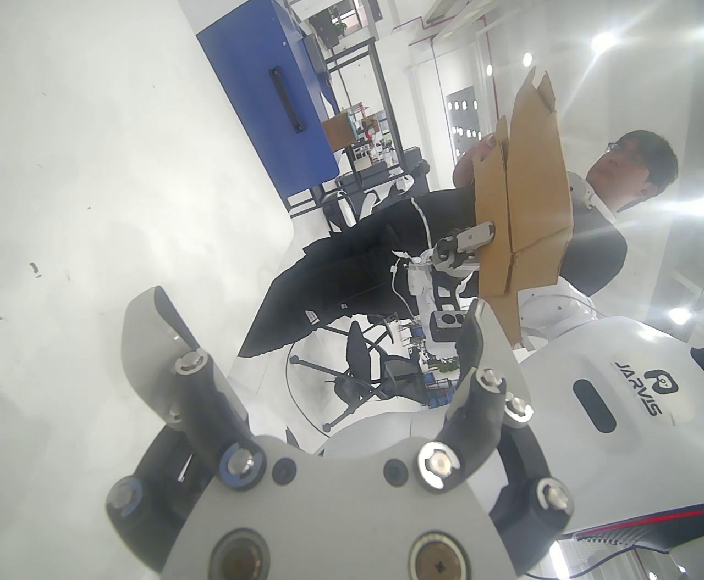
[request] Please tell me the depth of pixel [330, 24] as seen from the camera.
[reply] 537.4 cm
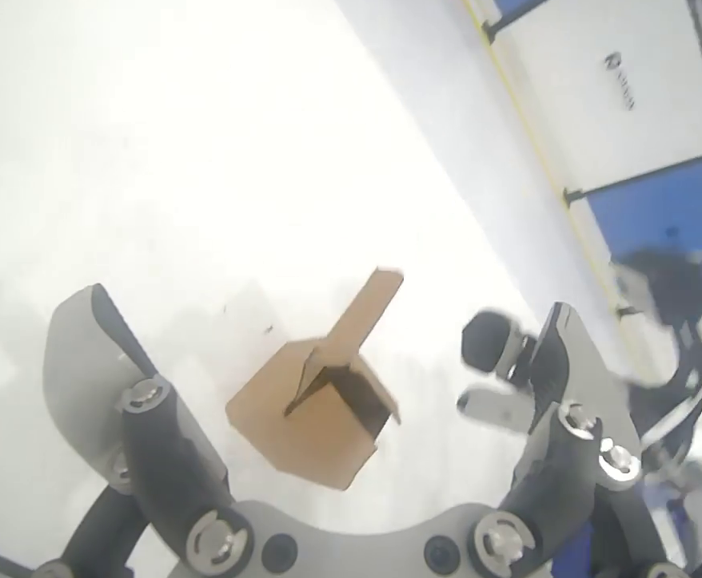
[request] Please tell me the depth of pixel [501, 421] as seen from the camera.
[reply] 22.7 cm
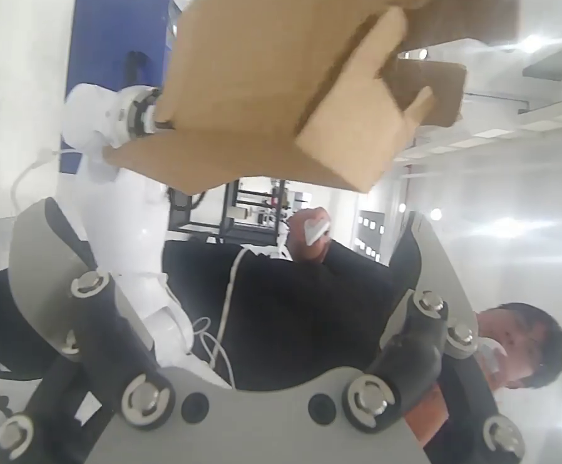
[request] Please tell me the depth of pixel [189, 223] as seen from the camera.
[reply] 222.6 cm
